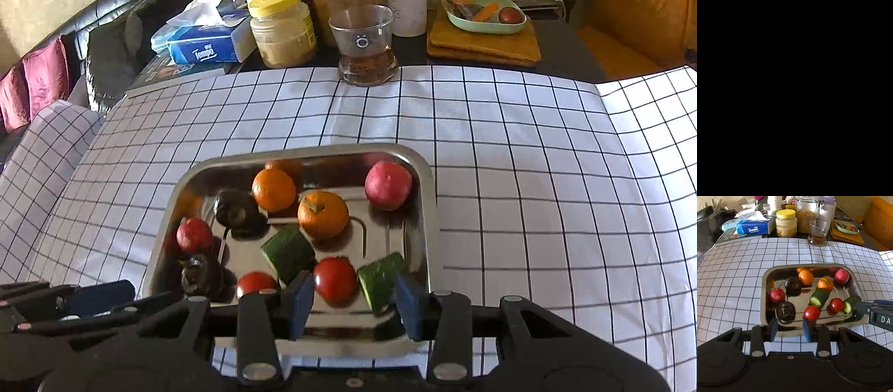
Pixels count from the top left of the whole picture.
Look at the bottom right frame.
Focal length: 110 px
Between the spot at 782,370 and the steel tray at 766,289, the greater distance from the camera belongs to the steel tray at 766,289.
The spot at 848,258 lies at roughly 0.382 meters from the camera.
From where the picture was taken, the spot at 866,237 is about 0.507 meters away.
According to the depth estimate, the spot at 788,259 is 0.360 meters from the camera.
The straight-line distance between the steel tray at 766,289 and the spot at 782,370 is 0.226 meters.
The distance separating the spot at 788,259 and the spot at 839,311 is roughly 0.227 meters.
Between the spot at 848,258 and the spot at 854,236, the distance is 0.205 meters.
